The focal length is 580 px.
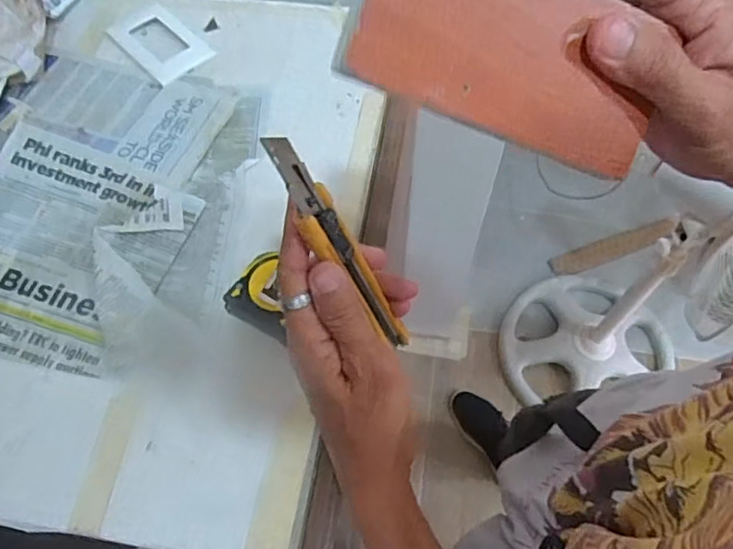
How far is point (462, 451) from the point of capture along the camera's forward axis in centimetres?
136.3

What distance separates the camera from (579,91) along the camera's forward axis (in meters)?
0.237

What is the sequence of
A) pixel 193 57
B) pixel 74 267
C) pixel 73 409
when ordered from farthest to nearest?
pixel 193 57 → pixel 74 267 → pixel 73 409

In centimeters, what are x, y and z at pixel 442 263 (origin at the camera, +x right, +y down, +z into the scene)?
(19.5, -2.8, 149.5)

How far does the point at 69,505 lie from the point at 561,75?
1.405 ft

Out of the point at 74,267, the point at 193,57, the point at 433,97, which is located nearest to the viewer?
the point at 433,97

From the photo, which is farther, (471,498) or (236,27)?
(471,498)

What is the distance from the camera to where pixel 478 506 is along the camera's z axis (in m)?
1.262

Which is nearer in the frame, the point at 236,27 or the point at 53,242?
the point at 53,242

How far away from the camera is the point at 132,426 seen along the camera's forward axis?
446mm

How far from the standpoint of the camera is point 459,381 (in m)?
1.478

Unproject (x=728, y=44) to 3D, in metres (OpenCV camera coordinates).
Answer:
(0.146, -0.093, 0.235)

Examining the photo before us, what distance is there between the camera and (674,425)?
1.135 ft

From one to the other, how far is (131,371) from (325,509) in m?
0.187

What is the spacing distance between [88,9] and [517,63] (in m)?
0.628

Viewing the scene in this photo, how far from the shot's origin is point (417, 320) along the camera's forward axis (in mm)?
1503

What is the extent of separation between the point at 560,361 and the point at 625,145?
1.252 meters

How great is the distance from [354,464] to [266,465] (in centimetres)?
15.3

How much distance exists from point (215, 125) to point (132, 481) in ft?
1.118

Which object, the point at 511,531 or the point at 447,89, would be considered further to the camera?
the point at 511,531

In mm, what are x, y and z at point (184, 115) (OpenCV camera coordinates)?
(-185, -162, 593)

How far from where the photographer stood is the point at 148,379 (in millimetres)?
459

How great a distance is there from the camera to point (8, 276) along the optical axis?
0.508 m
